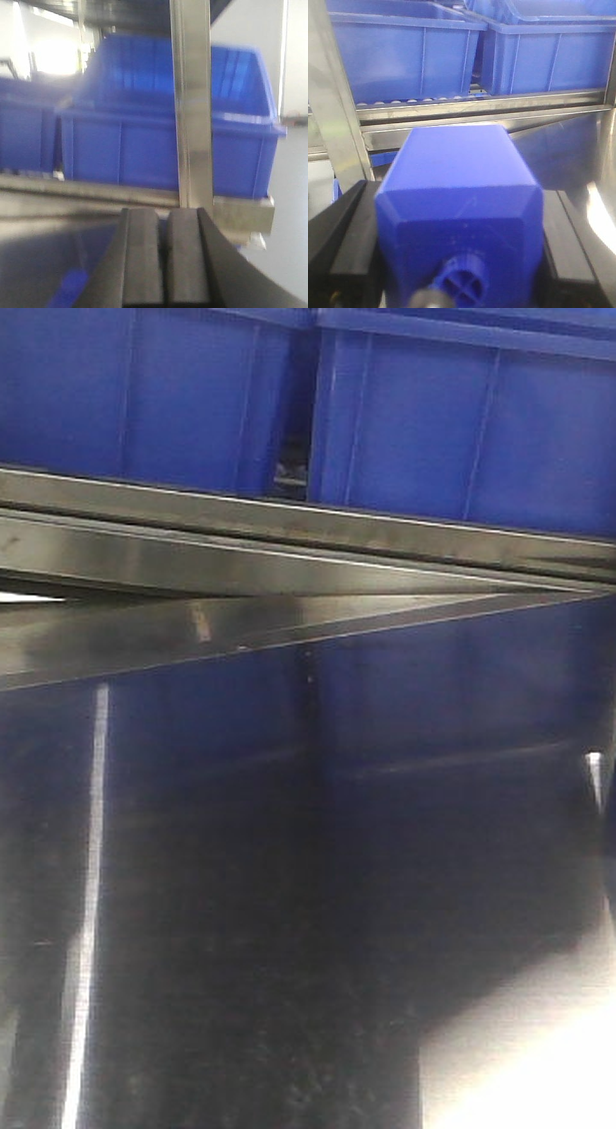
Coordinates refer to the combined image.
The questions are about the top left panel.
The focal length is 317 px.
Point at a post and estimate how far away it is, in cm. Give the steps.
Location: (193, 102)
Edges: (175, 106), (210, 105)
Size in the image = √((210 − 175)² + (106 − 105)²) = 35 px
Real size ≈ 6.2 cm
Depth = focal length × real size / size in the image = 317 × 6.2 / 35 = 56.2 cm
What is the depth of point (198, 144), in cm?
57.4
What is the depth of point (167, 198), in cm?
64.1
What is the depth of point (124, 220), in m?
0.11
